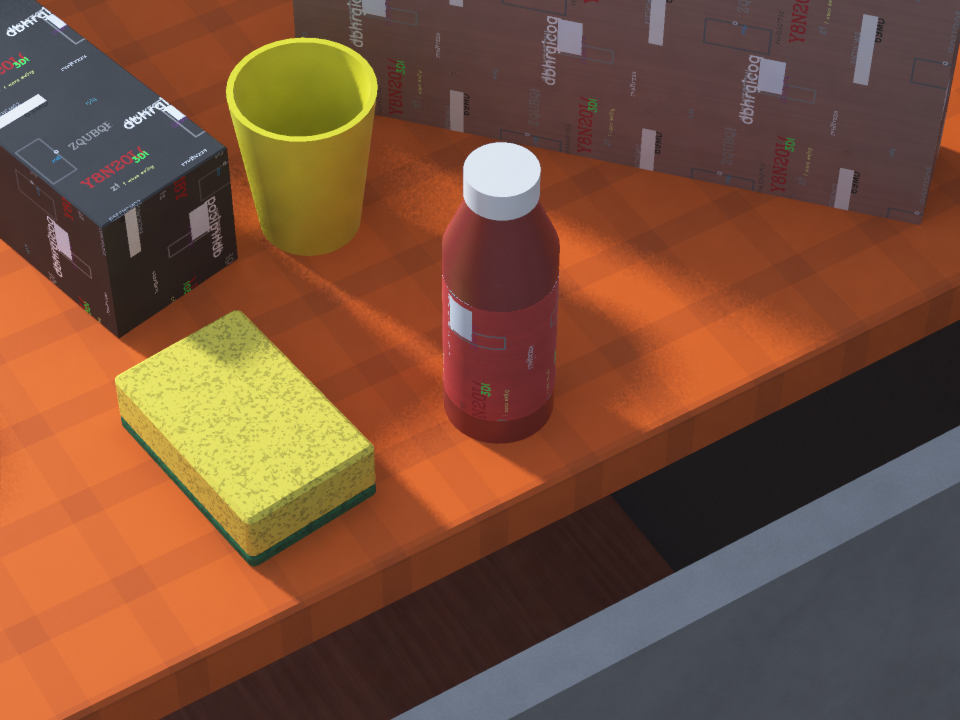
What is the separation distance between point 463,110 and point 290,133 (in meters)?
0.087

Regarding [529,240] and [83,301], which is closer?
[529,240]

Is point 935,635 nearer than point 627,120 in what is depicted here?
Yes

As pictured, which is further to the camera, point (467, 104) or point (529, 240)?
point (467, 104)

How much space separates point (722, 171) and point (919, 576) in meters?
0.304

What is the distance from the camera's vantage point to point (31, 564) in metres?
1.057

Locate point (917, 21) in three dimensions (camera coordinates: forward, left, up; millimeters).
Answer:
(1096, -184, 143)

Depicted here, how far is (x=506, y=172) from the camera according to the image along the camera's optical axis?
1.008 meters

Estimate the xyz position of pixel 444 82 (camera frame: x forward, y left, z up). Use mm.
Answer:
(1200, 16, 128)

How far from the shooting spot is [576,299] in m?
1.153

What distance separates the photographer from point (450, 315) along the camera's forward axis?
1.054 metres

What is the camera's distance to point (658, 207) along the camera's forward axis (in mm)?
1190

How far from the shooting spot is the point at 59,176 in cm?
110.2

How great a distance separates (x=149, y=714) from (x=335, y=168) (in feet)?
0.821

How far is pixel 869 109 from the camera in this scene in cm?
114.0

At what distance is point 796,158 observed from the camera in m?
1.174

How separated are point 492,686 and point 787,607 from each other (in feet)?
0.378
